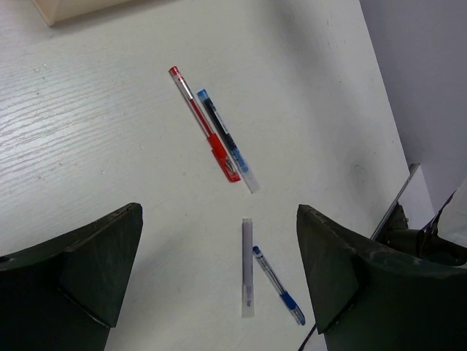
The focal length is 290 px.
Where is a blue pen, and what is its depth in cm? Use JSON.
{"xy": [290, 303], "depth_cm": 39.6}
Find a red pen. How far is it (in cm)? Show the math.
Location: (220, 153)
Edges: (173, 66), (235, 181)
Size in pixels = √((235 - 173)² + (181 - 66)²) = 131 px
Physical size ≈ 14.7 cm
Depth = focal length · physical size / size in pixels = 290 · 14.7 / 131 = 32.5 cm
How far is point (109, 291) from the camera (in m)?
0.111
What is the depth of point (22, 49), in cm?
22.7
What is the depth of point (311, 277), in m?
0.121
